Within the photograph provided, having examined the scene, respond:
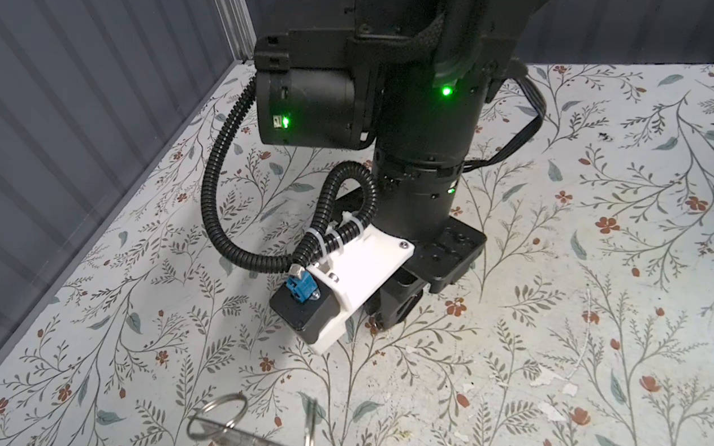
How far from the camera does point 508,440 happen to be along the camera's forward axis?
28.6 cm

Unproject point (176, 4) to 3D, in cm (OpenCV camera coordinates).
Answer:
(-29.1, -32.3, 60.6)

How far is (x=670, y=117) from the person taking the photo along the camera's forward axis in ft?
1.56

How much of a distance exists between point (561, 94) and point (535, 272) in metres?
0.26

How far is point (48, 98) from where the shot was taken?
1.424ft

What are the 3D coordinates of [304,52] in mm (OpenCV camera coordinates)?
(-28, -79, 199)

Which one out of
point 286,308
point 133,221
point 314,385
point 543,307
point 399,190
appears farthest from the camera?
point 133,221

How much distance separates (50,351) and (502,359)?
1.514 ft

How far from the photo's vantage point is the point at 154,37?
0.57 meters

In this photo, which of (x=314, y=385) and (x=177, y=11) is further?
(x=177, y=11)

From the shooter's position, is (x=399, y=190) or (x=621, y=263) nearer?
(x=399, y=190)

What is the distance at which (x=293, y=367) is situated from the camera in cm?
33.5

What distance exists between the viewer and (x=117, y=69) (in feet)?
1.70

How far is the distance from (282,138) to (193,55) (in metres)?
0.55

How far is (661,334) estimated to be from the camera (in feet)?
1.07

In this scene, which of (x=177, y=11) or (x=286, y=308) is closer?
(x=286, y=308)

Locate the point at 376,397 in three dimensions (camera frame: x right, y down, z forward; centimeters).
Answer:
(1.6, 13.7, 31.3)

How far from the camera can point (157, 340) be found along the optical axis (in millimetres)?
366

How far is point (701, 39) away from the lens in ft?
1.89

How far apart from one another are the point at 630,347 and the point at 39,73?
2.131ft

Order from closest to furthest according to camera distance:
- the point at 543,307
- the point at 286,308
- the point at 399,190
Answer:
1. the point at 286,308
2. the point at 399,190
3. the point at 543,307

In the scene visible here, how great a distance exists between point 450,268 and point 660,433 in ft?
0.61
